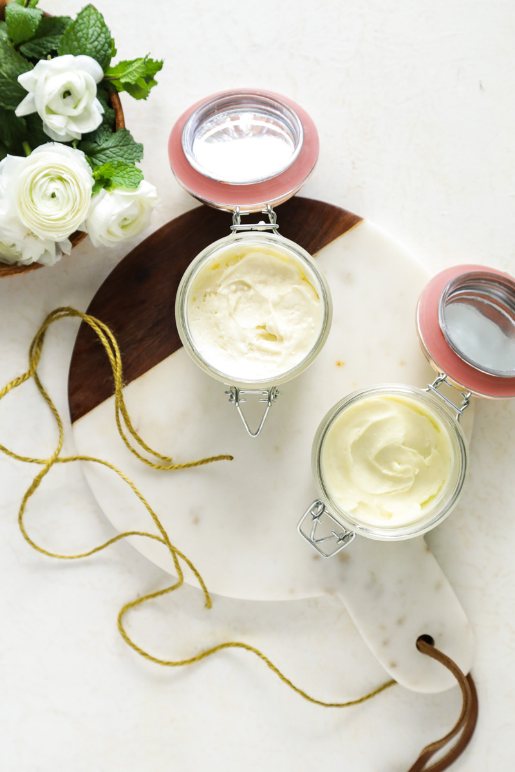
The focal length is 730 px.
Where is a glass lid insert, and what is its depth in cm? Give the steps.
Position in the image: (243, 137)
Endpoints: (182, 142), (302, 132)
Apparent span = √((302 - 182)² + (142 - 132)²) = 120 px
True span ≈ 7.1 cm
Depth = focal length × true span / apparent span = 730 × 7.1 / 120 = 43.2 cm
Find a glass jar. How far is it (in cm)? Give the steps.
Position in the image: (246, 182)
Endpoints: (243, 89), (255, 435)
Apparent span = √((255 - 243)² + (435 - 89)²) = 346 px
True span ≈ 19.9 cm
Depth = focal length × true span / apparent span = 730 × 19.9 / 346 = 42.0 cm
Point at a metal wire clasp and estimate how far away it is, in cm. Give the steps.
Position in the image: (318, 525)
Endpoints: (305, 512), (343, 548)
Apparent span = √((343 - 305)² + (548 - 512)²) = 52 px
True span ≈ 3.1 cm
Depth = focal length × true span / apparent span = 730 × 3.1 / 52 = 43.5 cm
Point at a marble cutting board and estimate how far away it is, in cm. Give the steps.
Position in the image: (273, 462)
Endpoints: (158, 231), (416, 690)
Apparent span = √((416 - 158)² + (690 - 231)²) = 527 px
True span ≈ 31.7 cm
Depth = focal length × true span / apparent span = 730 × 31.7 / 527 = 43.9 cm
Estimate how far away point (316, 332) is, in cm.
40.3
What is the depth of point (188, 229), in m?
0.439
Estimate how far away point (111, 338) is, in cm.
43.4
